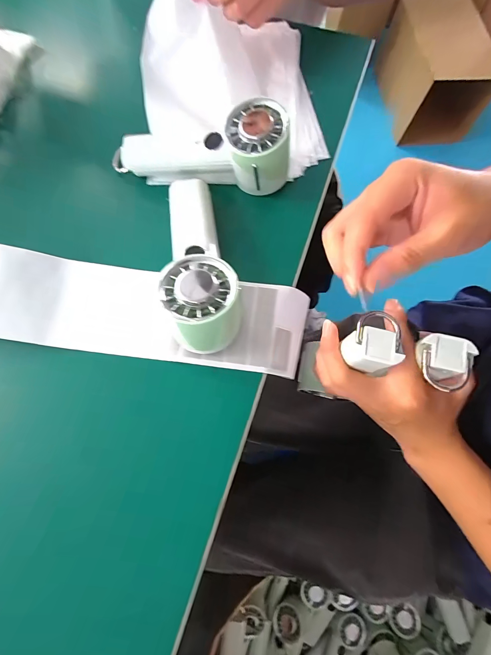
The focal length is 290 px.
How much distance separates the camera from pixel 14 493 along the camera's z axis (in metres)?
0.35

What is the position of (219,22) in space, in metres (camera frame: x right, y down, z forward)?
(-0.030, -0.358, 0.348)

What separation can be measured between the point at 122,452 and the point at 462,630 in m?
0.81

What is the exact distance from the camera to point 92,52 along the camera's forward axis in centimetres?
45.4

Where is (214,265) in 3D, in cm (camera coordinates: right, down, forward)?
(-2.5, -5.0, 23.8)

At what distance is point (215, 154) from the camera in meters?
0.29

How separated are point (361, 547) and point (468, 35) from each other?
5.763 ft

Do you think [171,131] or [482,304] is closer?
[171,131]

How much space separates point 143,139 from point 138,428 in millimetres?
401

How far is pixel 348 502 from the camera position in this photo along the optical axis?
390 millimetres

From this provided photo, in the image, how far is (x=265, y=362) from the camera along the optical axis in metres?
0.27

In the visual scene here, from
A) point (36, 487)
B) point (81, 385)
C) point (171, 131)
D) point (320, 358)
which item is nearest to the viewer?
point (320, 358)

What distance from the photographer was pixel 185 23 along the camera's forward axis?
33.5 cm

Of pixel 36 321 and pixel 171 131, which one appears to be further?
pixel 171 131

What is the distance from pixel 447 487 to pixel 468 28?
169.5 centimetres

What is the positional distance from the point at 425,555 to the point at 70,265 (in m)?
0.50

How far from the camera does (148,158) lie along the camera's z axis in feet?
1.02

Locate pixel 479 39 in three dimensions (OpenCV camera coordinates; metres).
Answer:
(0.897, -1.103, 1.149)

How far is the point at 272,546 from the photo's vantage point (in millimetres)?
368

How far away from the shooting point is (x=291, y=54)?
1.266 feet

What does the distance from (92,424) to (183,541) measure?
0.722ft

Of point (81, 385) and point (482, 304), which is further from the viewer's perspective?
point (81, 385)

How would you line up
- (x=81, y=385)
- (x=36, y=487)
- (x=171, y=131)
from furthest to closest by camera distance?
(x=81, y=385) → (x=36, y=487) → (x=171, y=131)
